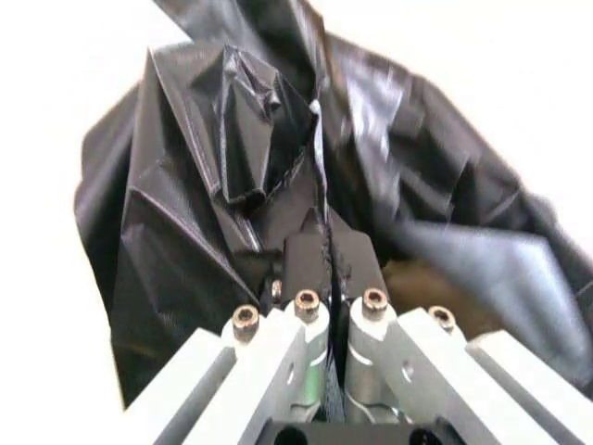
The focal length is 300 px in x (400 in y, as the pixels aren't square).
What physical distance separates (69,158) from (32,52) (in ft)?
0.196

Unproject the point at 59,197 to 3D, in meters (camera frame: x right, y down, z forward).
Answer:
(-0.196, -0.016, 0.242)

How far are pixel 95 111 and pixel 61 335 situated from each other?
17.6cm

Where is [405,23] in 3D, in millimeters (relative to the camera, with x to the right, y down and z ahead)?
(129, -179, 355)

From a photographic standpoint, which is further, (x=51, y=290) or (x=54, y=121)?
(x=51, y=290)

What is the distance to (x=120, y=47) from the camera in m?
0.223

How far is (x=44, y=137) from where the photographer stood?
221mm

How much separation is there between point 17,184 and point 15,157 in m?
0.017

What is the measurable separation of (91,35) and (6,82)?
0.058 meters

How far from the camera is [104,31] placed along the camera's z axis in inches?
8.43

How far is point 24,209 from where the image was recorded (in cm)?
23.3

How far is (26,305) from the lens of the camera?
0.263 metres

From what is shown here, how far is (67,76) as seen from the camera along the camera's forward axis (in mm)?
213

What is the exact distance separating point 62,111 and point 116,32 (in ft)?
0.197

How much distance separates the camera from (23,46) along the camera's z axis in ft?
0.642

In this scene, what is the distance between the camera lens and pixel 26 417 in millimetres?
306

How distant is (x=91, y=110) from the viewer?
0.752ft

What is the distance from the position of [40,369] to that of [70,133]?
7.52 inches

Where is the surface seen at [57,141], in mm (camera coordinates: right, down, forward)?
(-185, -48, 226)
